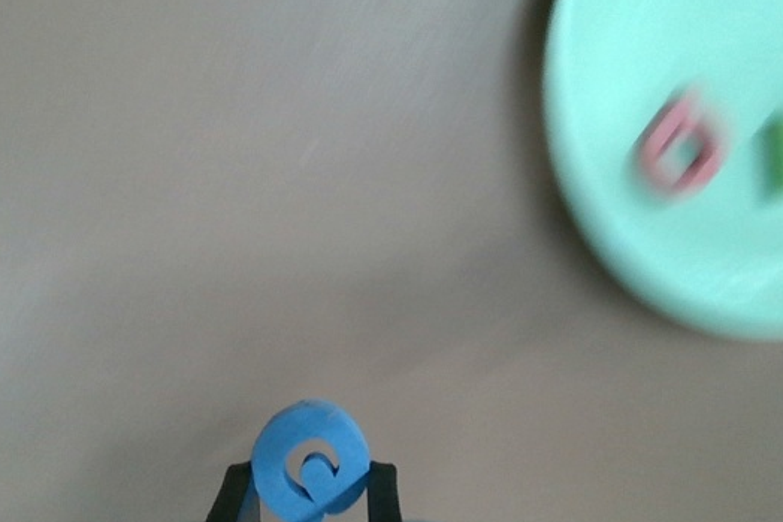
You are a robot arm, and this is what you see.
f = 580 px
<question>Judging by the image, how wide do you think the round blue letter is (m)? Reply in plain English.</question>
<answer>The round blue letter is approximately 0.031 meters in width.</answer>
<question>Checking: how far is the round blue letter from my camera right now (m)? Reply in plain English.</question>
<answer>Looking through the camera, the round blue letter is about 0.149 meters away.</answer>
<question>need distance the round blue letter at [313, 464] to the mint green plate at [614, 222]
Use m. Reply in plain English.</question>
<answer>Between the round blue letter and the mint green plate, the distance is 0.143 meters.</answer>
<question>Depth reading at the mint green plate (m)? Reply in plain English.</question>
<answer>The mint green plate sits 0.213 meters from the camera.</answer>
